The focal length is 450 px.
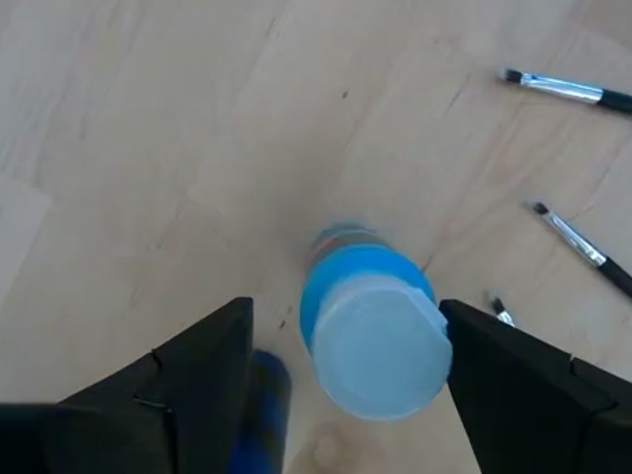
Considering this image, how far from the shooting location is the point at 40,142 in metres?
0.178

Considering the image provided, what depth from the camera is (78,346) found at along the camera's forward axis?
0.189 metres

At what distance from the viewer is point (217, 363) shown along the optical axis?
0.247 ft

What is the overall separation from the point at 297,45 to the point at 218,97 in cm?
3.7

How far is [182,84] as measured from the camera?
17.6 centimetres

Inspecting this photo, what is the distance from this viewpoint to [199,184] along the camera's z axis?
0.180 metres

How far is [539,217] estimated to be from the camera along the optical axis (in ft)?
0.600

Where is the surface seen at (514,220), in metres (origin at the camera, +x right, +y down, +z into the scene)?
(0.080, -0.007, 0.183)

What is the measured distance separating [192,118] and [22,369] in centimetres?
13.1

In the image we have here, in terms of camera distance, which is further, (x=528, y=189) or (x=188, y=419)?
(x=528, y=189)

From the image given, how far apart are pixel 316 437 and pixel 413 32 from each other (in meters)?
0.171

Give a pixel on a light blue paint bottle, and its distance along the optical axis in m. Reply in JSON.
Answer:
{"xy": [371, 338], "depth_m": 0.086}

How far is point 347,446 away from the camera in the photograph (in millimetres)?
195

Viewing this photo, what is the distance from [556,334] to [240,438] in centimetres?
13.8

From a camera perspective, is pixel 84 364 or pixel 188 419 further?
pixel 84 364

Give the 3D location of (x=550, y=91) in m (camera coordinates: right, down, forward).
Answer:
(0.091, -0.056, 0.176)

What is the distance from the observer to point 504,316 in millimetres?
186

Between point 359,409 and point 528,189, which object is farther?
point 528,189
